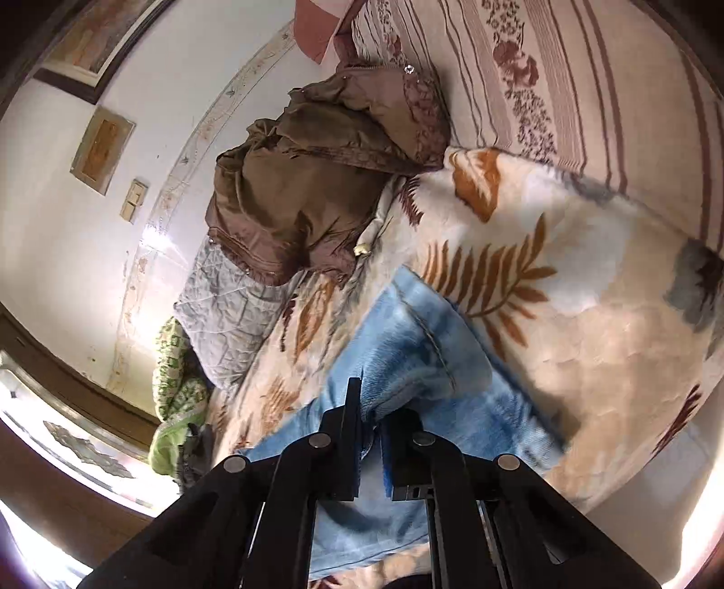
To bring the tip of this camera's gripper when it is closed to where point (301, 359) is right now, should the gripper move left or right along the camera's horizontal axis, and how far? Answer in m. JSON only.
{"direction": "left", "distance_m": 0.111}

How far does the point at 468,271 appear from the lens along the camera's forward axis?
0.225 m

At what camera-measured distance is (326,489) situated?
6.4 centimetres

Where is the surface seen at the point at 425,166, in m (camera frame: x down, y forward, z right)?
(-0.229, 0.391, 0.092)

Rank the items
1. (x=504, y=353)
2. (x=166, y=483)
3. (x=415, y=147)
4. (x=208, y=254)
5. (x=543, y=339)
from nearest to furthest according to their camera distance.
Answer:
(x=543, y=339) < (x=504, y=353) < (x=415, y=147) < (x=208, y=254) < (x=166, y=483)

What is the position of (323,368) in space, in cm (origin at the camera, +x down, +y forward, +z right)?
(7.3, 34.7, -5.5)

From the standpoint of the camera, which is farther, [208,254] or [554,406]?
[208,254]

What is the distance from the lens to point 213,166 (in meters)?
0.790

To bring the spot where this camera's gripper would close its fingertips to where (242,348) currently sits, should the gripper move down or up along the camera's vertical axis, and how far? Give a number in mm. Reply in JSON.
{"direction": "down", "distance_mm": 56}

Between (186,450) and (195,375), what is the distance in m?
0.346

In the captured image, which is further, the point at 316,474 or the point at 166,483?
the point at 166,483

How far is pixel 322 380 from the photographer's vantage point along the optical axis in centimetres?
33.4

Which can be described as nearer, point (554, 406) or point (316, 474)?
point (316, 474)

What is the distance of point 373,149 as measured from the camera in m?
0.367

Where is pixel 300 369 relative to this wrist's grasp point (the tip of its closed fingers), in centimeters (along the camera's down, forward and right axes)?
(5.7, 30.5, -10.9)

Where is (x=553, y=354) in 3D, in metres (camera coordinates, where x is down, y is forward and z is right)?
(0.027, 0.142, 0.115)

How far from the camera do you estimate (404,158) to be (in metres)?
0.388

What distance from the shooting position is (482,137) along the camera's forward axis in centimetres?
26.0

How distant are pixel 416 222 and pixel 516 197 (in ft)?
0.466

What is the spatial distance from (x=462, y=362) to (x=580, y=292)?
0.303 feet

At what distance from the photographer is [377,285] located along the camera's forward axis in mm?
361

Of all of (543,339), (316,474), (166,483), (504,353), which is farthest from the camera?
(166,483)

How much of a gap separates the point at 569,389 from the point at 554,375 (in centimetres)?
1.4

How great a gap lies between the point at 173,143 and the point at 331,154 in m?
0.821

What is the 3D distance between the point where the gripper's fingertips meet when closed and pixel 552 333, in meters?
0.119

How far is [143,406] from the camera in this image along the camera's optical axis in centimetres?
109.4

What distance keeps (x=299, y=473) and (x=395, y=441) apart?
3.3 cm
